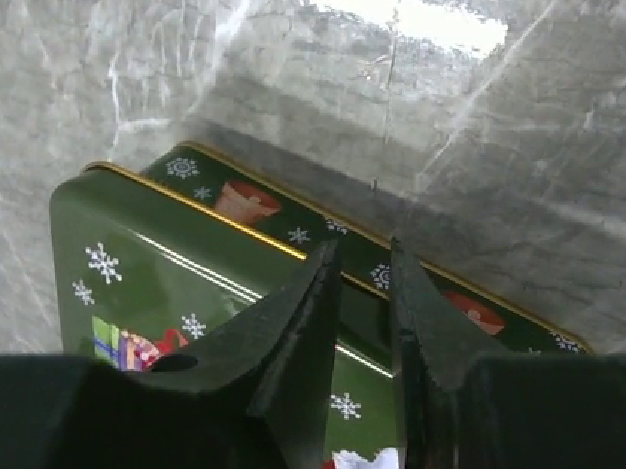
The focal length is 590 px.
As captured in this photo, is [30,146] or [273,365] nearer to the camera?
[273,365]

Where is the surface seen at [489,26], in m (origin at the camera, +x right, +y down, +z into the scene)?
(0.042, -0.050, 0.133)

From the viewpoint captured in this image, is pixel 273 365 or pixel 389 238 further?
pixel 389 238

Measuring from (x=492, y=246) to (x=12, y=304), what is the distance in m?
0.352

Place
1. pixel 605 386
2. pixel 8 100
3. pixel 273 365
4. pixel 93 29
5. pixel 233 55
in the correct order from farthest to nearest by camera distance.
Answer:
1. pixel 8 100
2. pixel 93 29
3. pixel 233 55
4. pixel 273 365
5. pixel 605 386

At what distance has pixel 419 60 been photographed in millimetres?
149

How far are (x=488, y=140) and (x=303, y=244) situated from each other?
2.35 inches

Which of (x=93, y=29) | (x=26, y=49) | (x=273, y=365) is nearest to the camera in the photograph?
(x=273, y=365)

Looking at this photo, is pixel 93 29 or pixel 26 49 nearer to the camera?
pixel 93 29

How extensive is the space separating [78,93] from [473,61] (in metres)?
0.165

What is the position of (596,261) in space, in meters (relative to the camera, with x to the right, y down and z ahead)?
(0.079, 0.008, 0.155)

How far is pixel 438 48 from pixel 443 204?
49 mm

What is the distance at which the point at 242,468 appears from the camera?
2.68 inches

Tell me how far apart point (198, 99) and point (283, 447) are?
0.467ft

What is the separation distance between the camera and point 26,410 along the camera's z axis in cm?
3.6

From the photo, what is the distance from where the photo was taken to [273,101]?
0.186 meters

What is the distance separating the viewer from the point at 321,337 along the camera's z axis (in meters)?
0.128

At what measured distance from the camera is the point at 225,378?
0.070 m

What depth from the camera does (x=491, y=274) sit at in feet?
0.586

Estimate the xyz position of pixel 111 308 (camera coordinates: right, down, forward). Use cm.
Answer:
(-6.3, 2.3, 19.5)

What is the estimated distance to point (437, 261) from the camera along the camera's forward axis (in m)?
0.188

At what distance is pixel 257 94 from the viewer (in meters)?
0.188

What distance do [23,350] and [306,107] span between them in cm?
37.1
